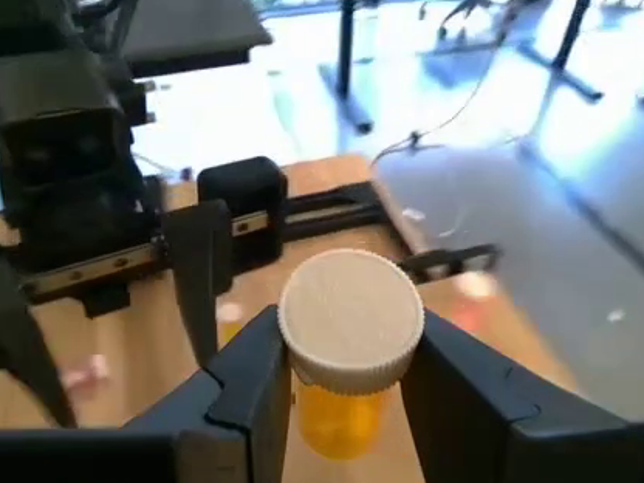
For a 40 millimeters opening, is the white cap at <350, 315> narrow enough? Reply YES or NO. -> YES
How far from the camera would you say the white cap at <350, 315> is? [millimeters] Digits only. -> 88
